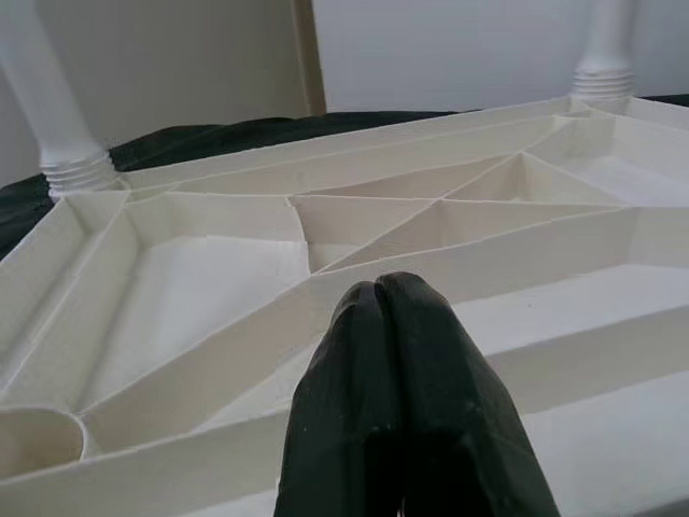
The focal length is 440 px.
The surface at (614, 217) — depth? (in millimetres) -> around 192 millimetres
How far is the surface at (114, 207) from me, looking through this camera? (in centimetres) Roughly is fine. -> around 28 centimetres
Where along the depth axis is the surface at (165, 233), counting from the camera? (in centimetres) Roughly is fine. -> around 29 centimetres
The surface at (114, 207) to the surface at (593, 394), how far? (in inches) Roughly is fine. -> around 11 inches
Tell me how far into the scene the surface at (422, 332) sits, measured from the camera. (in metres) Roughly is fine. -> around 0.07 metres
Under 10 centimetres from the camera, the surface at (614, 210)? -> no
